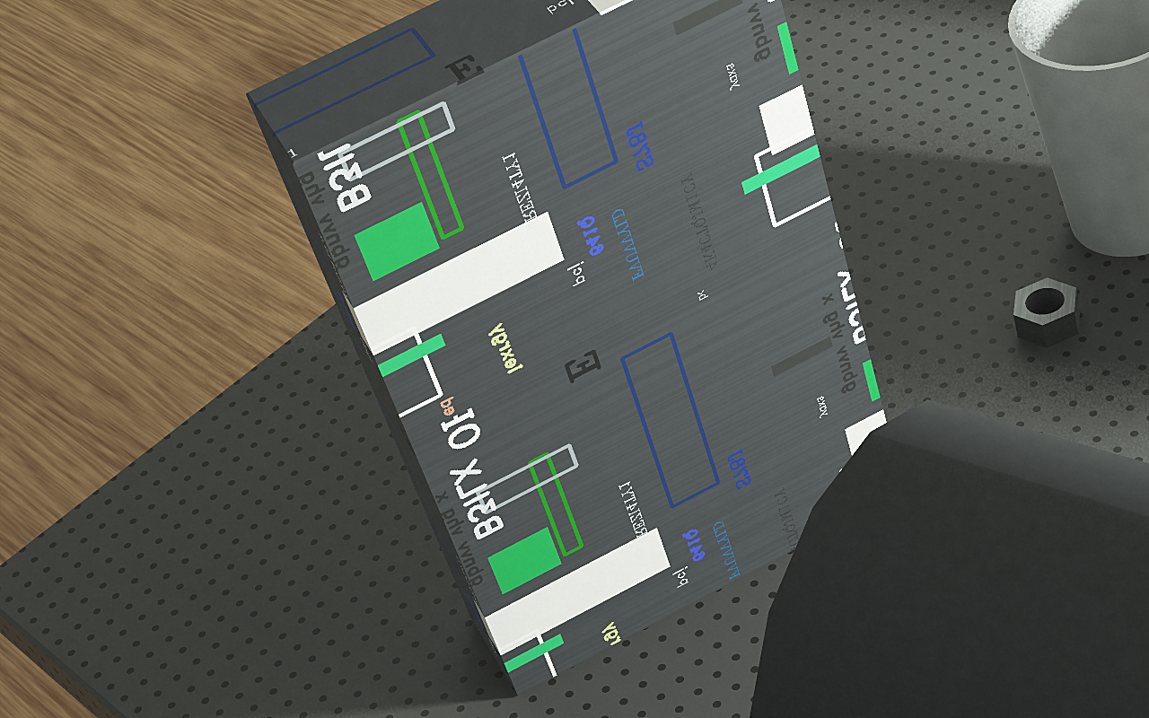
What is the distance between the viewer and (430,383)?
93.0cm

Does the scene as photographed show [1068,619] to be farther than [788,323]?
No

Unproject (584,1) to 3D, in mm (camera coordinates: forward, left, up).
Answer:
(880, -3, 121)

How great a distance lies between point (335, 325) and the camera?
4.059 ft

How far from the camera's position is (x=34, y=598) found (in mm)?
1153

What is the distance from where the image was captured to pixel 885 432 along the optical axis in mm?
472

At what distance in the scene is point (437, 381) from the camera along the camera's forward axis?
3.055 ft

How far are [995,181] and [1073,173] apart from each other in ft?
0.284

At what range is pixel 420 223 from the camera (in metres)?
0.890

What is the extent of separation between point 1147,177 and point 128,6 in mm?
2218

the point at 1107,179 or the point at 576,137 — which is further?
the point at 1107,179

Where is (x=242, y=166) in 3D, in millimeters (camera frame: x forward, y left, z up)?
(2839, 362, 210)

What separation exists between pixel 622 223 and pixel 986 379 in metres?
0.241

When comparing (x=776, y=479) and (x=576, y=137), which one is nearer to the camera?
(x=576, y=137)

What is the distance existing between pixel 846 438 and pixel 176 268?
1.787 m

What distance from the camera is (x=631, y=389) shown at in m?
0.971

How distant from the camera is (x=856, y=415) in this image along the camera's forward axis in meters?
1.028
